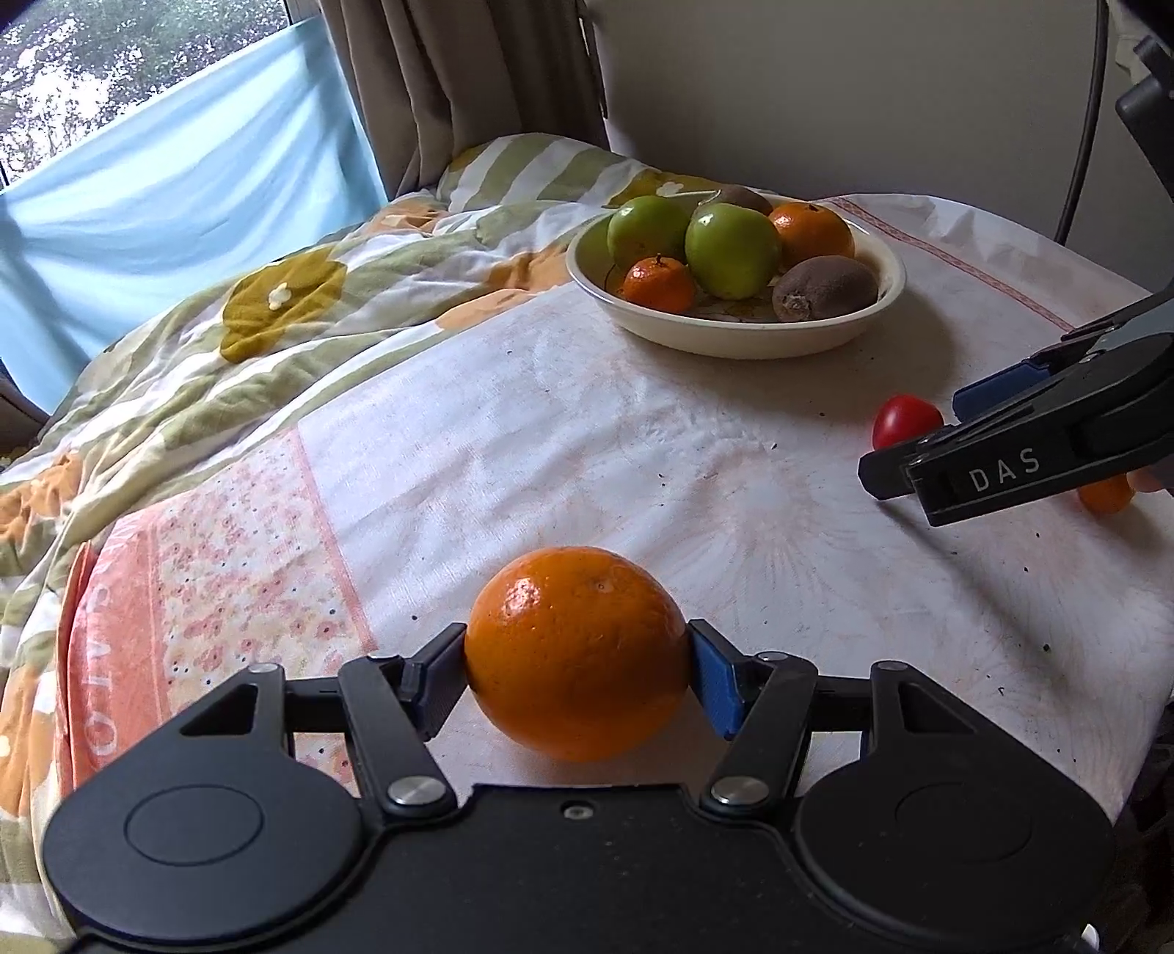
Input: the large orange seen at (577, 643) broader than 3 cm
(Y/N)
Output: Y
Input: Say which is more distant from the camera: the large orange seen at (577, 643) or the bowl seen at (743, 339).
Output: the bowl
